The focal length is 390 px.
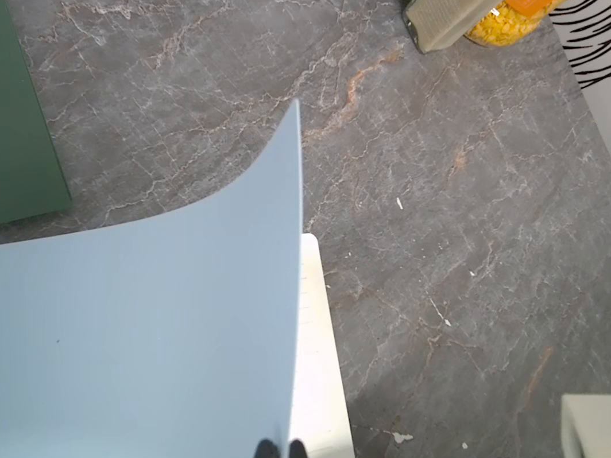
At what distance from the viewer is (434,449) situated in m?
0.259

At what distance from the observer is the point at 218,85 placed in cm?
24.5

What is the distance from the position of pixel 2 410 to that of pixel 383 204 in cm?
24.5

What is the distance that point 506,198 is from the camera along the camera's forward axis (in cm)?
36.1

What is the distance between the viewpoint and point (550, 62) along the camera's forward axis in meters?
0.460

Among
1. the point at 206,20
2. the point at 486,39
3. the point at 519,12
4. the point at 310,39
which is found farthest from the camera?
the point at 486,39

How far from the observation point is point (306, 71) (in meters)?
0.283

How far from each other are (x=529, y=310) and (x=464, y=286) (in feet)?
0.251

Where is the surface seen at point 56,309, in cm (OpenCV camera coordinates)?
(-10.9, 3.3, 16.2)

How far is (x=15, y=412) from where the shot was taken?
0.500 ft

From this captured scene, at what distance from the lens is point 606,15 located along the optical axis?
0.496 m

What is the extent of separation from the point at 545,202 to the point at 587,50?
262mm

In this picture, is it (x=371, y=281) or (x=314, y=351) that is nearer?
(x=314, y=351)

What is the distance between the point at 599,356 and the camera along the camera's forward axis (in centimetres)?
37.1

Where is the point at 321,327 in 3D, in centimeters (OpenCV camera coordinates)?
(0.9, 5.7, 23.8)

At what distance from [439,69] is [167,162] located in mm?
263

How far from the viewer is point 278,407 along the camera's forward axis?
0.093 m

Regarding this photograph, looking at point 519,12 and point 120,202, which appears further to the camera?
point 519,12

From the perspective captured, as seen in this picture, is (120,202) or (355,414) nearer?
(120,202)

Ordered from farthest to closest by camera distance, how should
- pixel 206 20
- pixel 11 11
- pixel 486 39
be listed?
pixel 486 39
pixel 206 20
pixel 11 11

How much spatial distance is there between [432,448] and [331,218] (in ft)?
0.516

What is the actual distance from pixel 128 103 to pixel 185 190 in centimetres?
5.6

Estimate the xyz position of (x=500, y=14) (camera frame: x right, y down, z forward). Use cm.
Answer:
(17.2, -17.9, 35.8)
